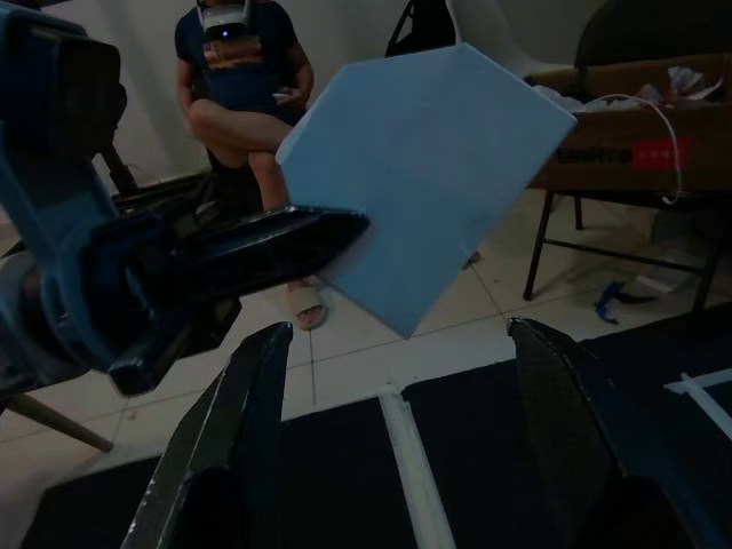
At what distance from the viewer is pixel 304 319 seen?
54.77 inches

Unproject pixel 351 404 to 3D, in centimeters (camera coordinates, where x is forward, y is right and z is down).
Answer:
(111.9, -3.0, 32.9)

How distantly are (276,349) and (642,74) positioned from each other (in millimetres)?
1224

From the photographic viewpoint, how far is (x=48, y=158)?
158 mm

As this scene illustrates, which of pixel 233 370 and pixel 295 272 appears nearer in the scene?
pixel 233 370

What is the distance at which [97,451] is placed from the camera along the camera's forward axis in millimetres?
1175

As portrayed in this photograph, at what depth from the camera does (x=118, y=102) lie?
7.31 inches

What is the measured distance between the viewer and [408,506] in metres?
0.880

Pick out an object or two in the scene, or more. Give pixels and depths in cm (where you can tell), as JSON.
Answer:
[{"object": "person", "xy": [241, 80]}, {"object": "card box", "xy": [423, 172], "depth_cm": 17.3}]

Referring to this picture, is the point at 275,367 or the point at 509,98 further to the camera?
the point at 509,98

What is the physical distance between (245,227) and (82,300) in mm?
58

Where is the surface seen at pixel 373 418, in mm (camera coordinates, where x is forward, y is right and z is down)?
(1067, 21, 345)

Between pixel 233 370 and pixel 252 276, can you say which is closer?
pixel 233 370

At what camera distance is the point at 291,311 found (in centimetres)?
148.1

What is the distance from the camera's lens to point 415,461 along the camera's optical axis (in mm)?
951

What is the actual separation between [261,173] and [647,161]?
0.969 meters

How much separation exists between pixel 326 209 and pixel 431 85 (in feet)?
0.195

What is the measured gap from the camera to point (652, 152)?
90.4 centimetres
